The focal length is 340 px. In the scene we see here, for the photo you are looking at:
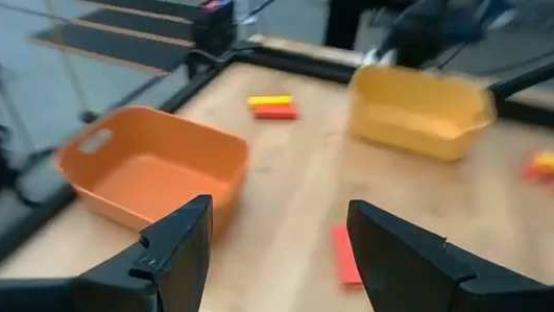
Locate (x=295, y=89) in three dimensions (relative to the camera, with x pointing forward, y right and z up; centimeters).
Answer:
(69.1, 3.7, 13.5)

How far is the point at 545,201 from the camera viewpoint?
49.4 centimetres

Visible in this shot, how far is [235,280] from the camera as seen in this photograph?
1.172 ft

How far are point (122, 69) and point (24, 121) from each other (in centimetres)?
79.2

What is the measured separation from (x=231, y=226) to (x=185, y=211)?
0.33 metres

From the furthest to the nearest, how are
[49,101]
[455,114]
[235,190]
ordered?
1. [49,101]
2. [455,114]
3. [235,190]

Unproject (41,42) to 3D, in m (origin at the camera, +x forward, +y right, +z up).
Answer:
(2.733, -1.998, 0.964)

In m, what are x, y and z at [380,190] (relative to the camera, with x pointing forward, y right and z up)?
(0.485, 0.145, -0.049)

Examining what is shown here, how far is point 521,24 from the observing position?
12.284 ft

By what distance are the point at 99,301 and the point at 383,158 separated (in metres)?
0.54

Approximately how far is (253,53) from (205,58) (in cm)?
11.8

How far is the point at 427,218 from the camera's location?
1.477 ft

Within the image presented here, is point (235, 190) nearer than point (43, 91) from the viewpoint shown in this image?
Yes

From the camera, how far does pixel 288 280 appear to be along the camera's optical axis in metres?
0.36

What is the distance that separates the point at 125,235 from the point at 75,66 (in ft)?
8.44

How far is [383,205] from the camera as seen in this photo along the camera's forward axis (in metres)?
0.46

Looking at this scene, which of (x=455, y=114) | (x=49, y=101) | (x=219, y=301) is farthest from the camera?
(x=49, y=101)

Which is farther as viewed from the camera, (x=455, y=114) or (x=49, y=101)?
(x=49, y=101)

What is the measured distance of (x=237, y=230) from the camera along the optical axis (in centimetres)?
40.8

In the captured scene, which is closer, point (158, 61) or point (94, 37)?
point (158, 61)

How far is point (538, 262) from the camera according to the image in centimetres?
41.1

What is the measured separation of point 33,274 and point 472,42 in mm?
2299

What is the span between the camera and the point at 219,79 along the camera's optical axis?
69.9cm
